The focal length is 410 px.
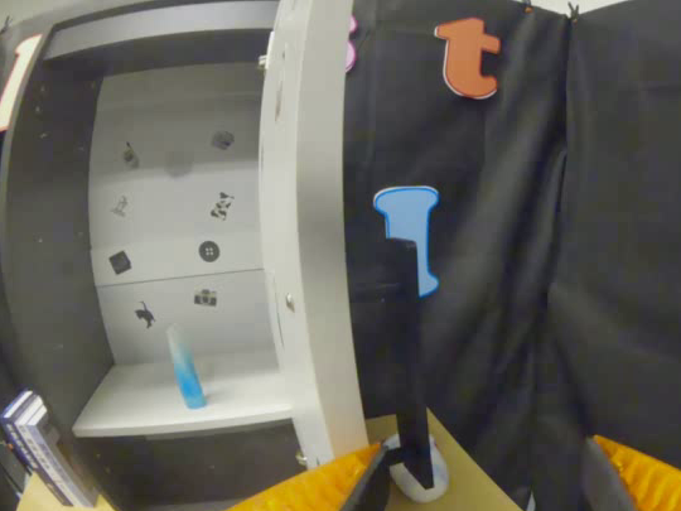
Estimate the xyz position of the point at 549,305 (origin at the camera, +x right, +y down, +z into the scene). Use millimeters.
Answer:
(553, 154, 997)

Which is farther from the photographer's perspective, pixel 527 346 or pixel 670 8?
pixel 527 346

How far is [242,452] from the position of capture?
2.243 feet

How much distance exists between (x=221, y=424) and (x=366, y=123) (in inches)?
28.14

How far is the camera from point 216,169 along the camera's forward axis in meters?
0.75

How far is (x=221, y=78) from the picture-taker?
734 millimetres

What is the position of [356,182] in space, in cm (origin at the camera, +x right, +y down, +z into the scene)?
(2.8, -18.2, 89.8)

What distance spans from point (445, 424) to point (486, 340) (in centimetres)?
31.9

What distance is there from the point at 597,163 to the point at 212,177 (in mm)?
845

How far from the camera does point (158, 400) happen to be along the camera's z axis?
0.54 m

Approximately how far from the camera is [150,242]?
0.73 meters

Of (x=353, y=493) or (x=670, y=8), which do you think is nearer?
(x=353, y=493)

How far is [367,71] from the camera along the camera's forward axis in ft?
2.75

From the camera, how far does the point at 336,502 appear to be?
10.4cm

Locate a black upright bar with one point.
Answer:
(409, 360)

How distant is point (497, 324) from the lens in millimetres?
1022

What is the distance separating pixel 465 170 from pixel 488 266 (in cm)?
27.8

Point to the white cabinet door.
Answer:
[312,235]

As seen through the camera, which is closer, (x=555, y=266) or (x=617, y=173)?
(x=617, y=173)

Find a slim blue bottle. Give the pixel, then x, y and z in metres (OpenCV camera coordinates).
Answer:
(186, 369), at (-0.223, 0.165, 0.525)
